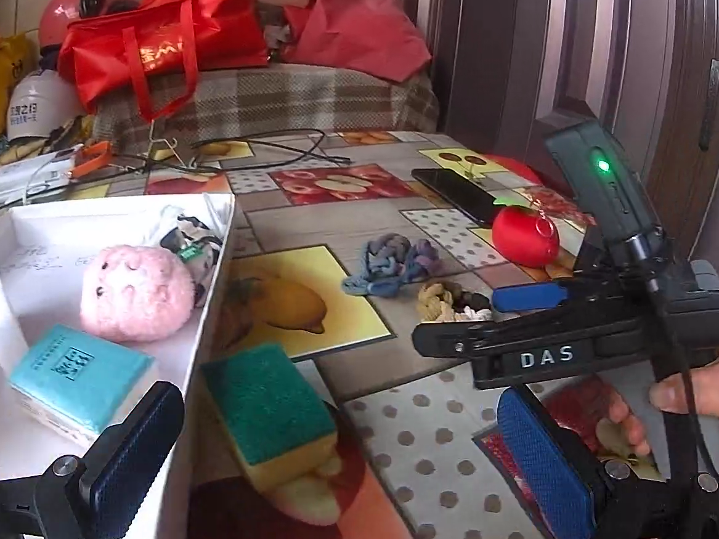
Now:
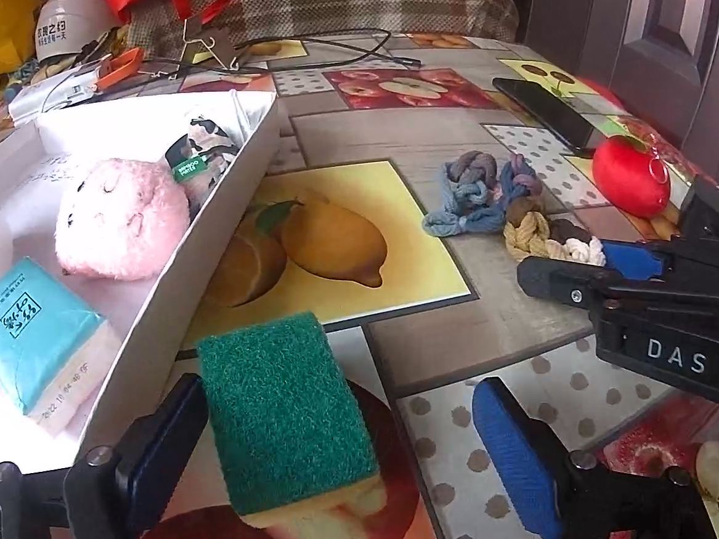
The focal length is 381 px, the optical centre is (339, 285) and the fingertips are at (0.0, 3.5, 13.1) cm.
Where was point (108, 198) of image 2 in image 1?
[135, 273]
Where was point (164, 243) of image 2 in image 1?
[184, 306]
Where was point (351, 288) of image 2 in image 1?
[302, 335]
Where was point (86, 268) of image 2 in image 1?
[116, 331]
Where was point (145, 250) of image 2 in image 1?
[172, 312]
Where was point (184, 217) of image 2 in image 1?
[192, 288]
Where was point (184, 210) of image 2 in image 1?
[192, 283]
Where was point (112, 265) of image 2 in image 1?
[142, 326]
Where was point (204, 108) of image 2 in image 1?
[181, 206]
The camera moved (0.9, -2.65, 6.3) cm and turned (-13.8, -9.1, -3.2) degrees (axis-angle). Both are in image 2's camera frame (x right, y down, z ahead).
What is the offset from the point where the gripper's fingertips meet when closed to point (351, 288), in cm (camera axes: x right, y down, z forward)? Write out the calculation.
In image 1: (302, 335)
Lens distortion: small
Without the rotation = (302, 335) rotated by (13.8, 9.1, 3.2) degrees = (363, 242)
Shift in y = 242 - 288 = -46 px
Pixels from centre = 242 - 285 = -43 px
Depth = (focal length · move down - pixels from centre · move ahead) / shift = (381 · (-2.65) - (-43) · 6.3) / (-46) = (-1009.65 - (-270.9)) / (-46) = -738.75 / (-46) = 16.1 cm
Right of the camera = (x - centre x) · depth / focal length = (351 - 339) · 16.1 / 381 = 0.5 cm
Down from the camera = (y - centre y) · depth / focal length = (288 - 285) · 16.1 / 381 = 0.1 cm
Offset = (right, down, depth) - fingertips = (0.5, 0.1, 16.1) - (0.0, 3.5, 13.1) = (0.5, -3.4, 3.0) cm
Would closing now pinch that exact spot? no
